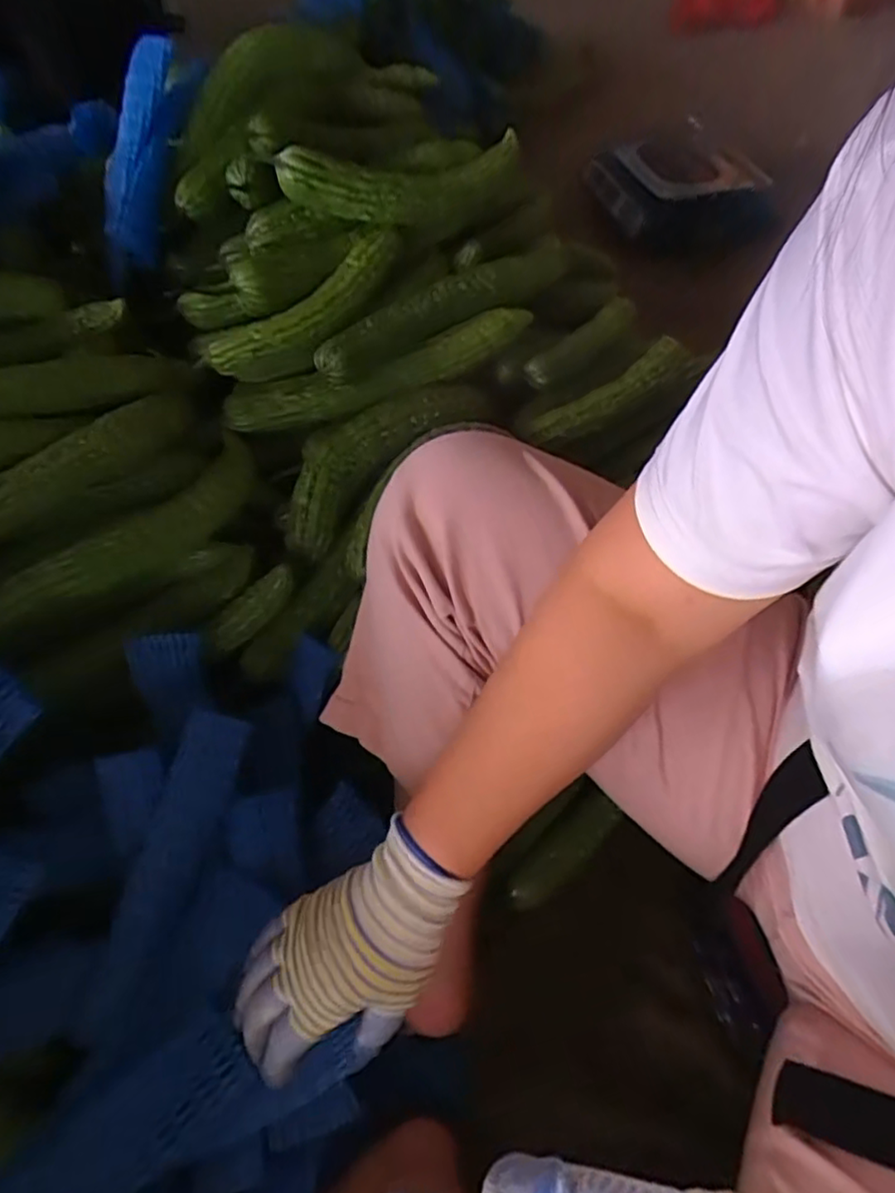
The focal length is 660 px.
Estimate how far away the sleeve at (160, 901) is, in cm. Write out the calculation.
Edge pixels: (223, 716), (101, 1049)
Physical span ~ 27.3 cm
Span in the image = sqrt((223 - 101)**2 + (1049 - 716)**2) = 355 px
Distance from the camera = focal length * physical span / span in the image = 660 * 27.3 / 355 = 50.8 cm
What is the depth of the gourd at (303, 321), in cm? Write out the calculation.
Edge pixels: (210, 368), (400, 242)
Physical span ~ 21.7 cm
Span in the image = sqrt((400 - 210)**2 + (368 - 242)**2) = 228 px
Distance from the camera = focal length * physical span / span in the image = 660 * 21.7 / 228 = 62.8 cm
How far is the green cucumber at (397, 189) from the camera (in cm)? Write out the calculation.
Edge pixels: (277, 178), (517, 161)
Physical span ~ 23.5 cm
Span in the image = sqrt((517 - 277)**2 + (178 - 161)**2) = 241 px
Distance from the camera = focal length * physical span / span in the image = 660 * 23.5 / 241 = 64.4 cm
